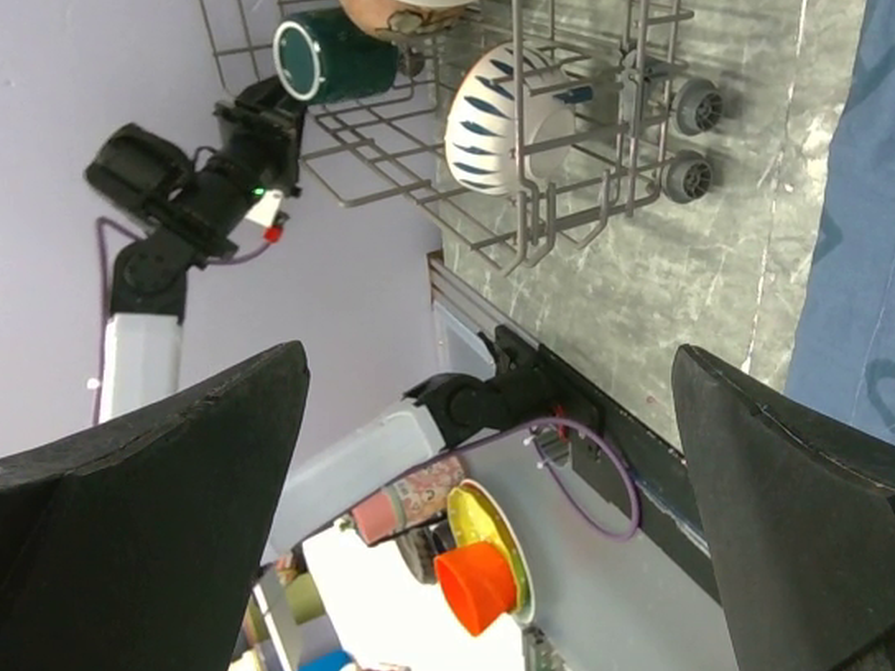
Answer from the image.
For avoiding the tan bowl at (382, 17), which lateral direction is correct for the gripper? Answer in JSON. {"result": "right"}
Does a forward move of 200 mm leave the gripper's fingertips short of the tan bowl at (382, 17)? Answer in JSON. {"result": true}
